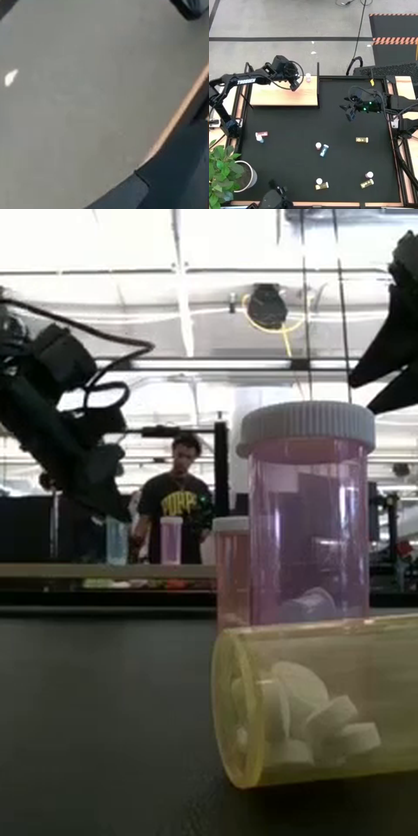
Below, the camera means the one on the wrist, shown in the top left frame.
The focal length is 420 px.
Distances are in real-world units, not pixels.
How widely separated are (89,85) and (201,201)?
1.20 metres

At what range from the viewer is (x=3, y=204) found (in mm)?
1241

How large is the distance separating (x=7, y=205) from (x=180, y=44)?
645 mm

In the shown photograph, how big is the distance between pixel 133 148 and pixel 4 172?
37.2 cm

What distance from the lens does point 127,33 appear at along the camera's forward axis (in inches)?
51.46

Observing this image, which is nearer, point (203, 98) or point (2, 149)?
point (203, 98)

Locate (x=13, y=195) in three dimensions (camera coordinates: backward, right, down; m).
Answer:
(-1.240, -0.230, 0.241)

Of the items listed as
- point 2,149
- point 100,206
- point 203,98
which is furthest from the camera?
point 2,149

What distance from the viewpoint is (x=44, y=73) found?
136.3 cm

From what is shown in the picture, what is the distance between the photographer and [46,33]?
1423 mm

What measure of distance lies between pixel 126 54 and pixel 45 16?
340 millimetres

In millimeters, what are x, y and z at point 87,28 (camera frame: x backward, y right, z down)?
(-1370, -48, -241)

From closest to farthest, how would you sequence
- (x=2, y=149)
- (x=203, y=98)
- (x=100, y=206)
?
(x=100, y=206)
(x=203, y=98)
(x=2, y=149)

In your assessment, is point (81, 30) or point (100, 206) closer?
point (100, 206)

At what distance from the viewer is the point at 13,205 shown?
1228 millimetres

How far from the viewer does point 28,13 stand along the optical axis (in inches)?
58.55

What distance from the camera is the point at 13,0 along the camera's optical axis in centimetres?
153.5

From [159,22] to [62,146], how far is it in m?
0.46

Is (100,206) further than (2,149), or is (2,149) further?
(2,149)

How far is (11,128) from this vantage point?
132.8 cm

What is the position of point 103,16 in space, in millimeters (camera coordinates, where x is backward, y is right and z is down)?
(-1369, -1, -284)

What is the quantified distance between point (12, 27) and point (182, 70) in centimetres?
61.5

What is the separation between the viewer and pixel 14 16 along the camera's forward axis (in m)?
1.50
